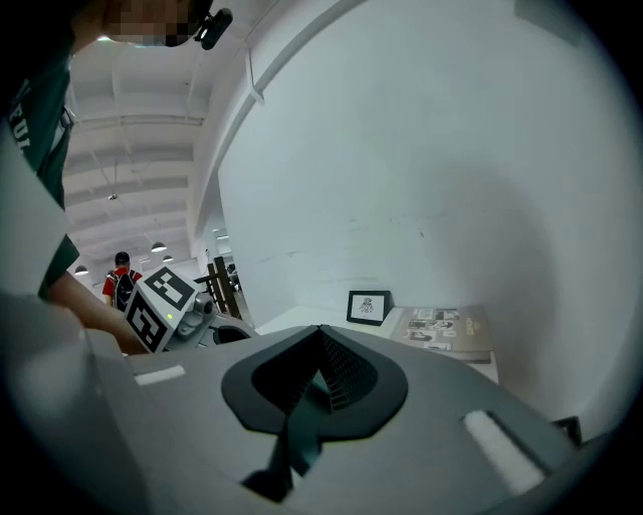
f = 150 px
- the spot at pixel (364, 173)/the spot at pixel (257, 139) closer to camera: the spot at pixel (364, 173)
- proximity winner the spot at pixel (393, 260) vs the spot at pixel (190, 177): the spot at pixel (393, 260)
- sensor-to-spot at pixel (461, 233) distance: 30.5 centimeters
